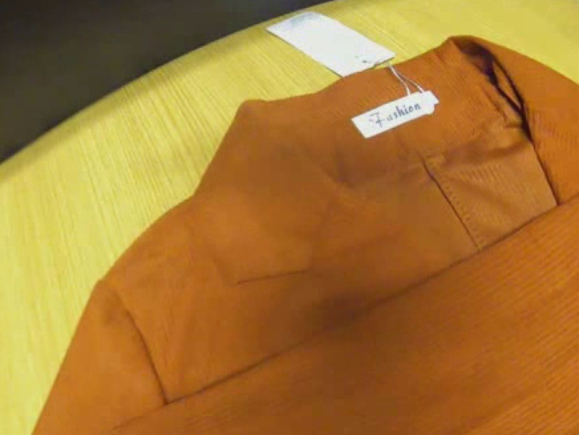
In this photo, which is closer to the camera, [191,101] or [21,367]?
[21,367]

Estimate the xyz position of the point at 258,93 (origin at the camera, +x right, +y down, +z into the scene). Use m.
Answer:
(-0.014, -0.096, 0.286)

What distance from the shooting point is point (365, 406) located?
0.556 ft

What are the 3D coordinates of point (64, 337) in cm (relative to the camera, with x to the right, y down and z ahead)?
(-13.7, 8.2, 22.5)

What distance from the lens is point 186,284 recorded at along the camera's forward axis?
0.217 meters

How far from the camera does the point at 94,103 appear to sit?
0.313 metres

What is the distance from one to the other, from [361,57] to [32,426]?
0.359 m

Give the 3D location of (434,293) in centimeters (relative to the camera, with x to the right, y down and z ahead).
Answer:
(7.0, 3.3, 19.1)

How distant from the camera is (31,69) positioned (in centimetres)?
23.5

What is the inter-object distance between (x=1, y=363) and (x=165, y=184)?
7.05 inches

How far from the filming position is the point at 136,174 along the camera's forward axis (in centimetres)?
27.2

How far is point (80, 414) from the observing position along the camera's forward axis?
0.615ft

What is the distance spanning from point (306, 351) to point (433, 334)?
61mm

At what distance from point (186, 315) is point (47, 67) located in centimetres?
20.7

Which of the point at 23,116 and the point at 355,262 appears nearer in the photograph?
the point at 355,262

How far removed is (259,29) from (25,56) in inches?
6.97

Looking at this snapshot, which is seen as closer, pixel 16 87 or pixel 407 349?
pixel 407 349

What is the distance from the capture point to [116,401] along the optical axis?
18.8 centimetres

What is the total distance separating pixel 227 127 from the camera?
0.905 ft

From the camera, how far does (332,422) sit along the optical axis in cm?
16.8

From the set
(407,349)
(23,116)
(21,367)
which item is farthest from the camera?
(23,116)

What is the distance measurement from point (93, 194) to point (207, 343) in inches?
5.81

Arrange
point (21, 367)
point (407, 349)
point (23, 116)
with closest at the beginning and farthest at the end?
point (407, 349) < point (21, 367) < point (23, 116)
